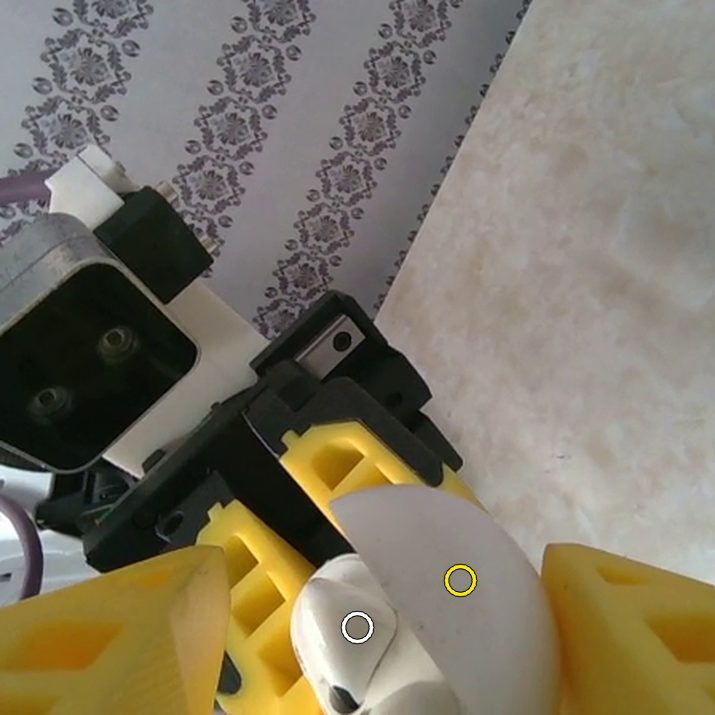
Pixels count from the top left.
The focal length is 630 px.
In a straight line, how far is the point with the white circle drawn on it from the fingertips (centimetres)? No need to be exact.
1 centimetre
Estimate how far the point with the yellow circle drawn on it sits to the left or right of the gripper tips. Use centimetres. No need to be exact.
right 1 centimetre
